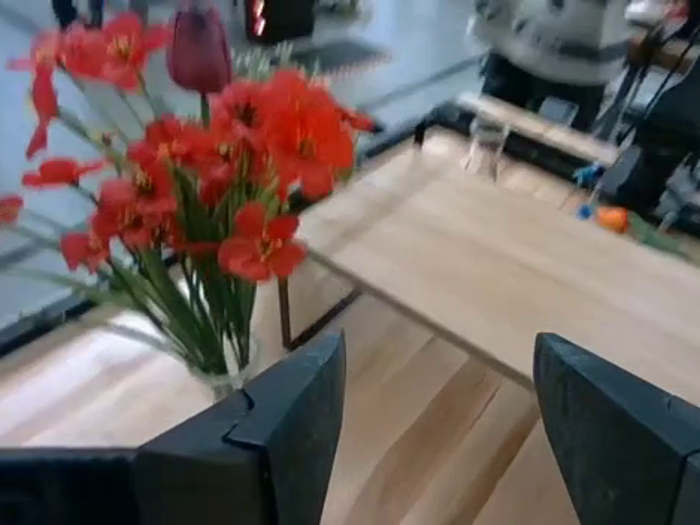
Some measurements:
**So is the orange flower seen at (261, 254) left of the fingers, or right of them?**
Left

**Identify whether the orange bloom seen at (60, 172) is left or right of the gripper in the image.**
Left

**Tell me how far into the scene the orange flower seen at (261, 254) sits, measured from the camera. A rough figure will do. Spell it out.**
Twenty centimetres

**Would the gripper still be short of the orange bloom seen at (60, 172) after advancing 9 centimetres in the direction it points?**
Yes

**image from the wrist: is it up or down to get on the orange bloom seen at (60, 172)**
Up

